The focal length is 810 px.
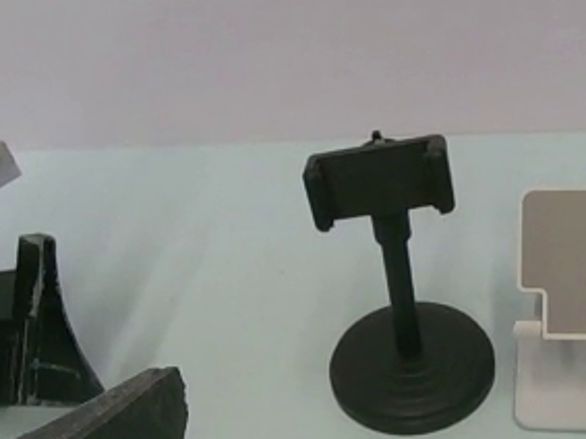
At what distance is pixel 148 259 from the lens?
69.8 cm

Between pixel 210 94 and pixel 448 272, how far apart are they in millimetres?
318

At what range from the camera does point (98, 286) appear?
68.1cm

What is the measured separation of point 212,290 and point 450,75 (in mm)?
295

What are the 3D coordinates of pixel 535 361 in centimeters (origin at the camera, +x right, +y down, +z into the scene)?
(16.0, 9.4, 51.6)

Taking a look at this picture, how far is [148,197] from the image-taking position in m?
0.78

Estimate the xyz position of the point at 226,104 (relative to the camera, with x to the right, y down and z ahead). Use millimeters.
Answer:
(-60, -109, 813)

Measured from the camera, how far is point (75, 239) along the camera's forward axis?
74.9 centimetres

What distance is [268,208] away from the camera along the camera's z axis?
2.386 ft

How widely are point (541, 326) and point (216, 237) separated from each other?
329 millimetres

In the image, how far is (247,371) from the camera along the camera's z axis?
0.57 metres

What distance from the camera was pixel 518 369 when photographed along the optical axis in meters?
0.51

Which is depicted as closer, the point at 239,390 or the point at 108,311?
the point at 239,390

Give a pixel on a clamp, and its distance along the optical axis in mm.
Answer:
(408, 334), 521 mm

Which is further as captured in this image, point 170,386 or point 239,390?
point 239,390

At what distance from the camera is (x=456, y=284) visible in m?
0.60

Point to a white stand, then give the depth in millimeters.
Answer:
(574, 313), 455 millimeters

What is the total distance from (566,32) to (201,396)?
1.428 ft

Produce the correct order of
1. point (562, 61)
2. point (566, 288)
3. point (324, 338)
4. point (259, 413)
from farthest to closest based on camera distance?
point (562, 61) > point (324, 338) > point (259, 413) > point (566, 288)
